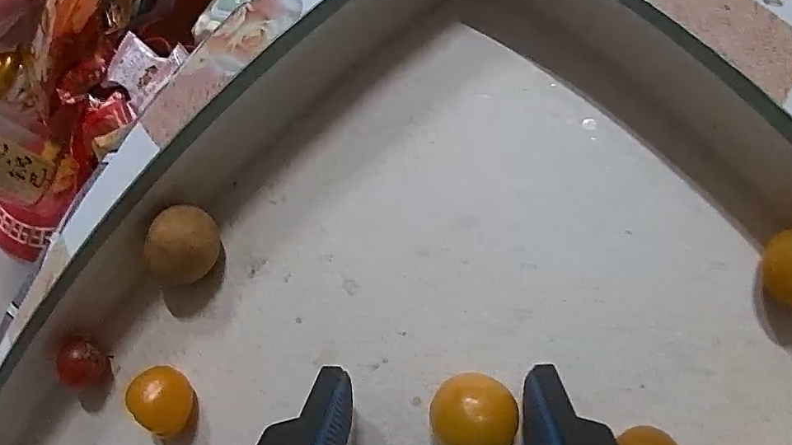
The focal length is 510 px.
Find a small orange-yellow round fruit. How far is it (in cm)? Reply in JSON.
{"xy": [472, 410], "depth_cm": 11.2}
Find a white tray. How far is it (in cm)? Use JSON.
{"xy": [481, 161], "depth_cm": 14.8}
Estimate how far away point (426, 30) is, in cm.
16.3
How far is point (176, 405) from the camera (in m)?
0.133
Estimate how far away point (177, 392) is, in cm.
13.4
